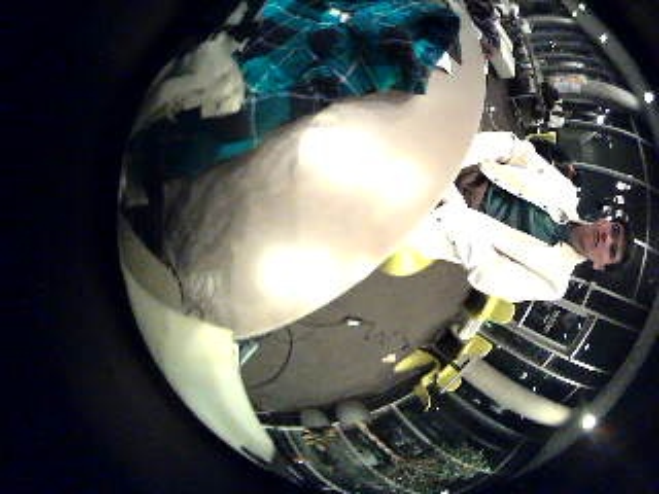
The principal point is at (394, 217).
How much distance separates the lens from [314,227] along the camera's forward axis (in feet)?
0.39

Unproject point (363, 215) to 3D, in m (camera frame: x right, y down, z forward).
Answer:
(-0.030, -0.002, 0.142)

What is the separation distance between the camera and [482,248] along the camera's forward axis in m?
0.40

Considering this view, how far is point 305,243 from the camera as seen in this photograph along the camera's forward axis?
0.382 ft

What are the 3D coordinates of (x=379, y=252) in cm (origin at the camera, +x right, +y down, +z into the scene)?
(-1.6, 3.7, 16.2)

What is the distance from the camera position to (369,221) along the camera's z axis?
0.482ft

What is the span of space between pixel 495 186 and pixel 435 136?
480mm

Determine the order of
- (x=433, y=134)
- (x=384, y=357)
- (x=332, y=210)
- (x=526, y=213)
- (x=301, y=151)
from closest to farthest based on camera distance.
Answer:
(x=301, y=151)
(x=332, y=210)
(x=433, y=134)
(x=526, y=213)
(x=384, y=357)

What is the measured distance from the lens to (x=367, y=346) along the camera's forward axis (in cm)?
123.9

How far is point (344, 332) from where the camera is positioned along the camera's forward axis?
1.06 meters

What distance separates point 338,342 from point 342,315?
1.090ft

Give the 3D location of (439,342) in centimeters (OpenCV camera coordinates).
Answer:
(78.4, 222.0, 220.3)

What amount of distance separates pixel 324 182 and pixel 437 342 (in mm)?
3165

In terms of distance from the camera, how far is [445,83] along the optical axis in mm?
162

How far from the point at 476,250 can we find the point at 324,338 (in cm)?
131.2

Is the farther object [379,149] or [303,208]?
[379,149]

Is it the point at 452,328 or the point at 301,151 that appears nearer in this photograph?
the point at 301,151

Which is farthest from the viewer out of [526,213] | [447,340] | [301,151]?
[447,340]

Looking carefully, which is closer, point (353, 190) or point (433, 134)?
point (353, 190)

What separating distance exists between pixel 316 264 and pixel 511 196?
63.3 cm

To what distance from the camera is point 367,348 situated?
124.6 cm

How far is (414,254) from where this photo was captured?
2.004 ft

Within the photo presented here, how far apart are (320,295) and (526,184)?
61.9cm
